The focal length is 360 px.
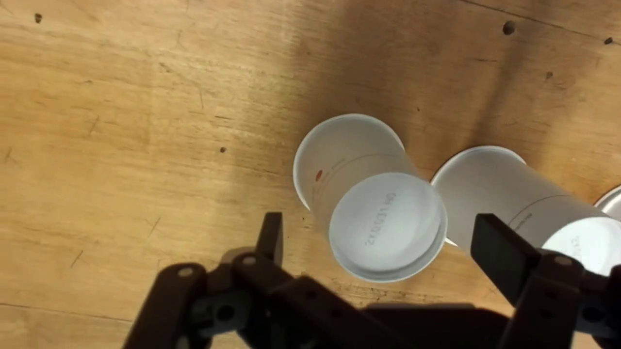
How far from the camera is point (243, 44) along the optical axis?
24.6 cm

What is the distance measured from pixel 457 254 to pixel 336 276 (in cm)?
10.5

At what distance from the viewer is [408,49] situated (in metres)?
0.25

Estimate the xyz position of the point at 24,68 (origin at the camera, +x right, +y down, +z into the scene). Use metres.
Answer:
(-0.194, -0.073, 0.241)

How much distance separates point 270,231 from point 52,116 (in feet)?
0.70

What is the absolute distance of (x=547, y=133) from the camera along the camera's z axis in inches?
11.00

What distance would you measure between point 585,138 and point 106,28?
14.30 inches

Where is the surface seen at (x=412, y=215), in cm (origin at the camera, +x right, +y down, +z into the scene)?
(5.1, 2.0, 18.1)

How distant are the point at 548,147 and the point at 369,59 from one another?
16.1 cm

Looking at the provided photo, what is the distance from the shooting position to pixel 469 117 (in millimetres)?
271

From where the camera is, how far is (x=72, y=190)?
26.7 cm

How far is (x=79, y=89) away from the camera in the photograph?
247 mm

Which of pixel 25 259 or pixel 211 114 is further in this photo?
pixel 25 259

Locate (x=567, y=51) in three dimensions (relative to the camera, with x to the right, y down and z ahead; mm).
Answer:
(188, -92, 262)

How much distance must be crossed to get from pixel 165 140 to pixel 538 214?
0.25 metres

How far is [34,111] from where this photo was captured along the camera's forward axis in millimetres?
249

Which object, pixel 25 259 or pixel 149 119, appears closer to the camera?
pixel 149 119

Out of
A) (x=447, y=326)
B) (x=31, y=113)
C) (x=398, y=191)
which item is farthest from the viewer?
(x=31, y=113)

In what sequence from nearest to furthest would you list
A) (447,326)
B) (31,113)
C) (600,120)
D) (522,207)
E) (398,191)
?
1. (447,326)
2. (398,191)
3. (522,207)
4. (31,113)
5. (600,120)

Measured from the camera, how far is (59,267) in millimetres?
284

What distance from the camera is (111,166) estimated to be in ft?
0.87

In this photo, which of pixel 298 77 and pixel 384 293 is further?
pixel 384 293

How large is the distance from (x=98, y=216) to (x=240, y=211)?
10.8 centimetres
